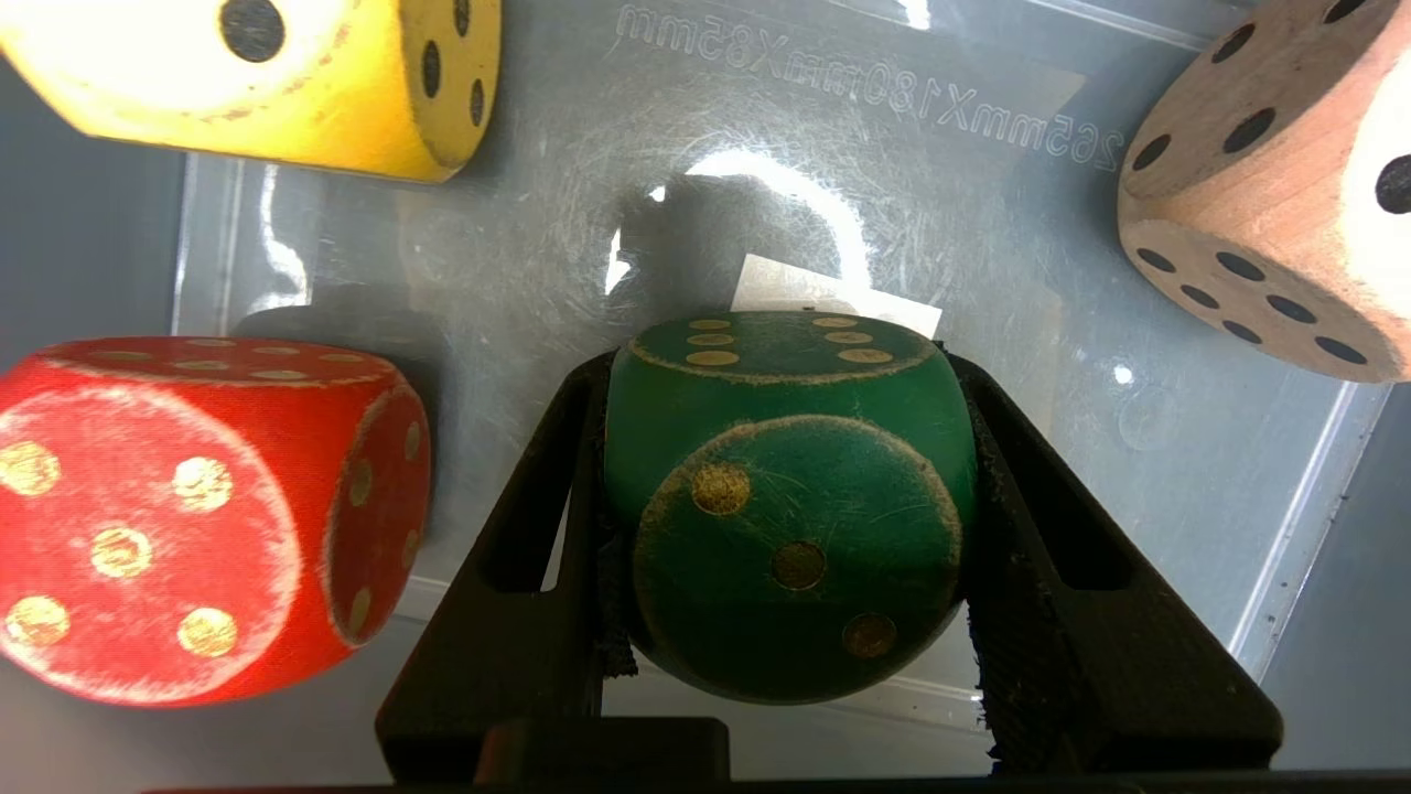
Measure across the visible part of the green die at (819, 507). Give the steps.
Actual size ~ 4.3 cm
Edge pixels: (610, 507), (975, 507)
Size in the image = 975 - 610 = 365 px
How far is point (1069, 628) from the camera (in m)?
0.067
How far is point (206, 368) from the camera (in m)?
0.104
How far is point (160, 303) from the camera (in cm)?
13.2
